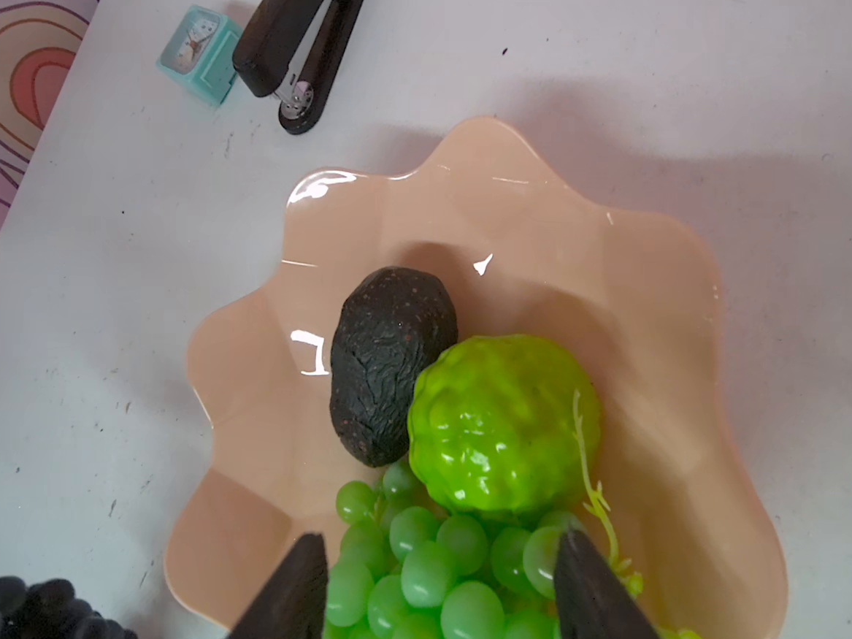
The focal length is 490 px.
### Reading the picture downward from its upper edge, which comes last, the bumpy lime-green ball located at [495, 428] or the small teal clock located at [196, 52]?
the bumpy lime-green ball

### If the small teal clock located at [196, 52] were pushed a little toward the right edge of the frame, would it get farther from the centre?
no

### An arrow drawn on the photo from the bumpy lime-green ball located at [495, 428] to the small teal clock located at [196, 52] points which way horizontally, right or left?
left

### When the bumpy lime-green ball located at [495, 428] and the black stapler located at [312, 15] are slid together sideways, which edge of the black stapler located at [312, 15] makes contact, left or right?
right

